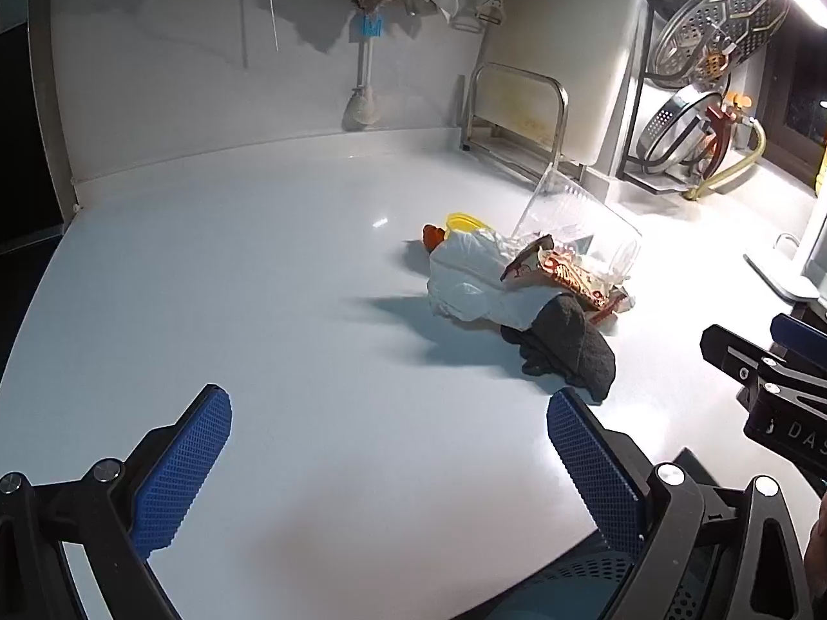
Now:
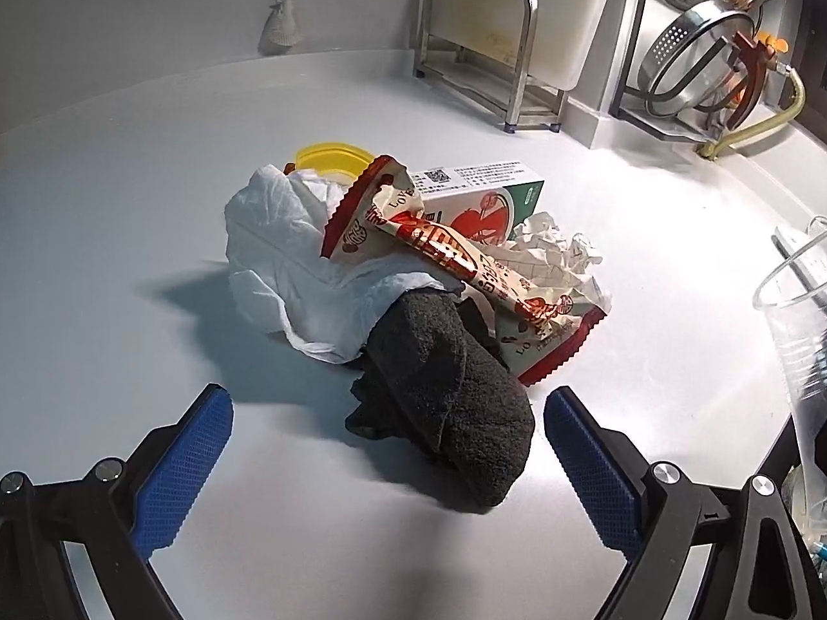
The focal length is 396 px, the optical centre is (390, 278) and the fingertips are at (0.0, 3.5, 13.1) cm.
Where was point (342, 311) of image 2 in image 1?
[517, 307]
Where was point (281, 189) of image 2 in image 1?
[469, 238]
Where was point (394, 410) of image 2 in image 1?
[550, 355]
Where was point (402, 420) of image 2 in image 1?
[556, 359]
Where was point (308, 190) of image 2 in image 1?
[483, 237]
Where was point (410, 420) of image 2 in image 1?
[559, 359]
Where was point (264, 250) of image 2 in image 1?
[459, 275]
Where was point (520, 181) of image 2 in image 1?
[581, 236]
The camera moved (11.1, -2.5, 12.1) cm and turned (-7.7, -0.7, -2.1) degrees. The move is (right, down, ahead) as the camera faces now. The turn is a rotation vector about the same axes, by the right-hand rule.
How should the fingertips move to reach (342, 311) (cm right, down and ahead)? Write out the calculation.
Match in image 1: (517, 307)
Lens distortion: small
With the camera's turn undone = (517, 307) rotated by (7.7, 0.7, 2.1) degrees = (522, 258)
Parallax in x = 522 - 342 = 180 px
Pixels from centre = 522 - 390 = 132 px
Depth = (focal length * move right - pixels from centre * move ahead) / parallax = (396 * 11.1 - 132 * 12.1) / 180 = (4395.6 - 1597.2) / 180 = 2798.4 / 180 = 15.5 cm
Right of the camera = (x - centre x) * depth / focal length = (342 - 390) * 15.5 / 396 = -1.9 cm
Down from the camera = (y - centre y) * depth / focal length = (311 - 278) * 15.5 / 396 = 1.3 cm
Offset = (right, down, depth) - fingertips = (-1.9, 1.3, 15.5) - (0.0, 3.5, 13.1) = (-1.9, -2.2, 2.4) cm
If I closed now, would that point be between the fingertips? no
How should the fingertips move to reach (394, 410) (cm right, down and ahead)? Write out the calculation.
Match in image 1: (550, 355)
Lens distortion: too large to triangulate
Estimated depth ≈ 14.1 cm
Right of the camera ≈ 0.2 cm
Down from the camera ≈ 4.9 cm
Offset = (right, down, depth) - fingertips = (0.2, 4.9, 14.1) - (0.0, 3.5, 13.1) = (0.2, 1.4, 1.0) cm
If I closed now, would that point be between the fingertips? maybe
